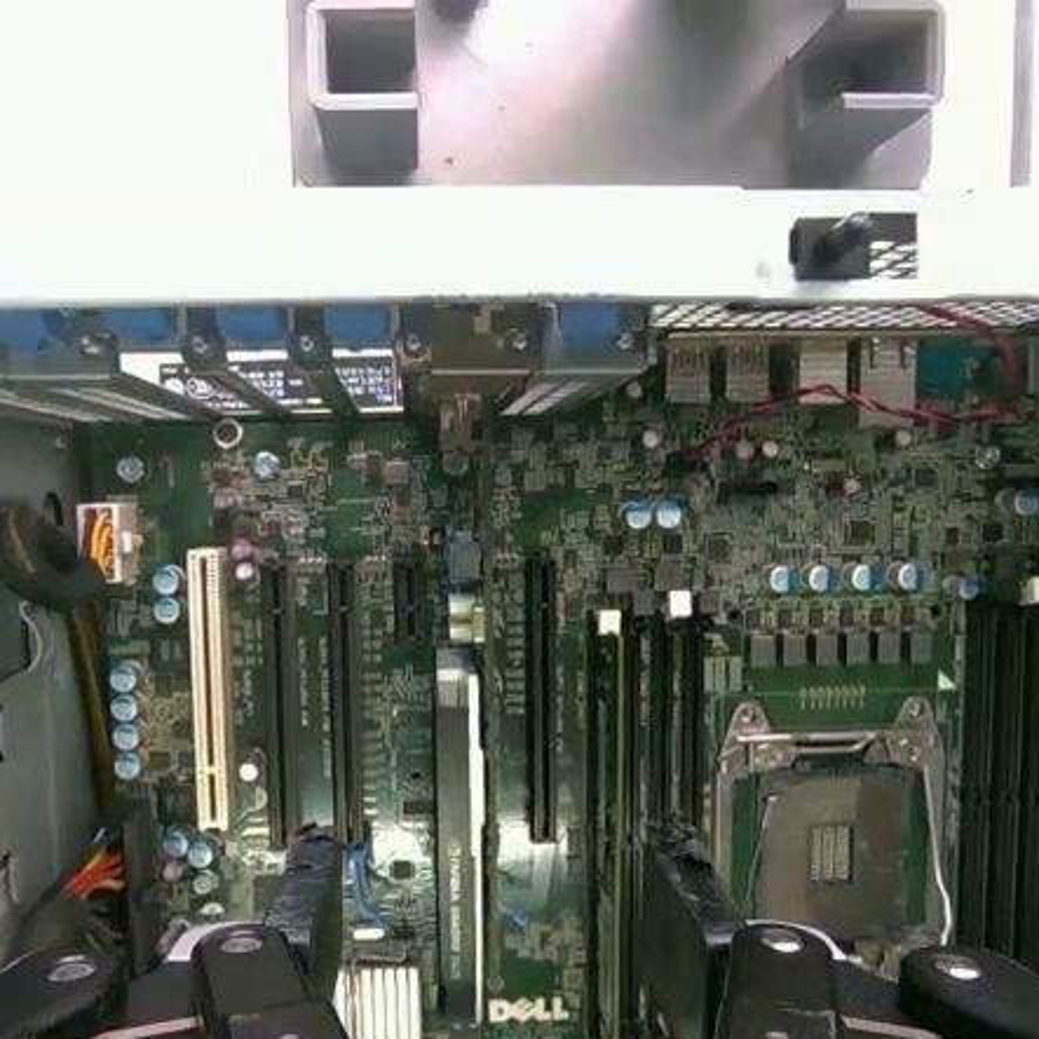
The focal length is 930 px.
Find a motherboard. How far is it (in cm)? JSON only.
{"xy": [667, 603], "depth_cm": 27.9}
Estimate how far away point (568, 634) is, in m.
0.293
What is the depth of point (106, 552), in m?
0.258
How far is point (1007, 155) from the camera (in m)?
0.306
